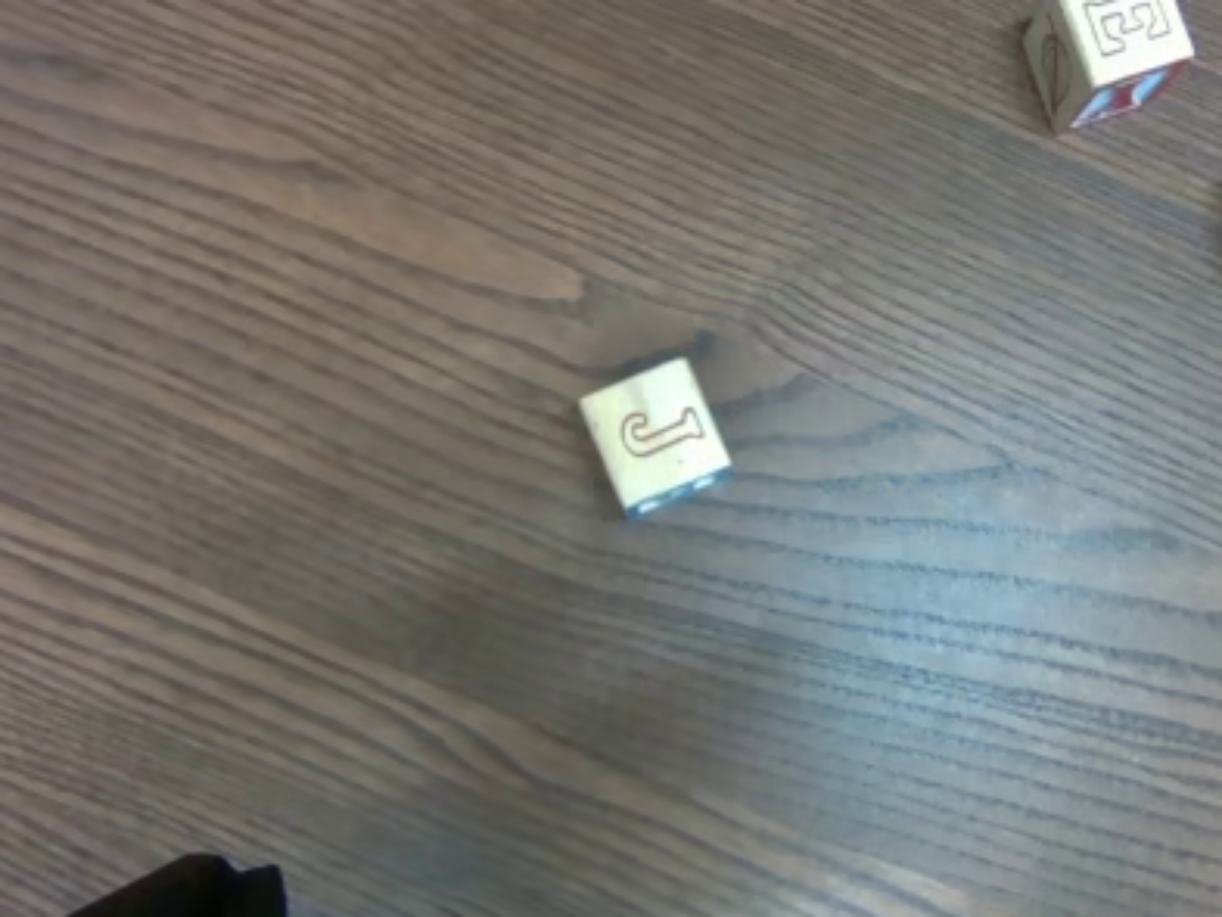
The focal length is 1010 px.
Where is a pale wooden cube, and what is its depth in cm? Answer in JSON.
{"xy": [651, 421], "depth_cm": 25.6}
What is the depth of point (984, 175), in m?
0.295
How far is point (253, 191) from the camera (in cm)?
28.2
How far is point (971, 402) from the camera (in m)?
0.291
